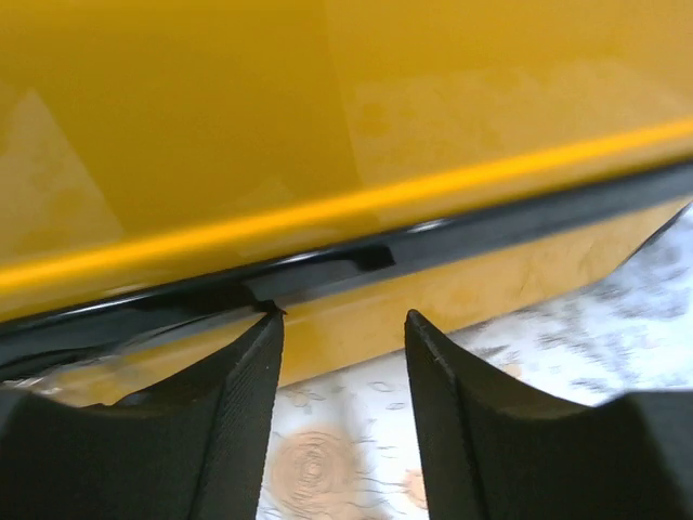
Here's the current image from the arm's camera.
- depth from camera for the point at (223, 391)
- 8.2 centimeters
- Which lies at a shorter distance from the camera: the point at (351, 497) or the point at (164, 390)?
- the point at (164, 390)
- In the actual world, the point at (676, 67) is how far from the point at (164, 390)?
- 14.9 centimeters
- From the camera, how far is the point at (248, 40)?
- 7.3 centimeters
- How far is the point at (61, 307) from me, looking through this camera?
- 9.8 centimeters
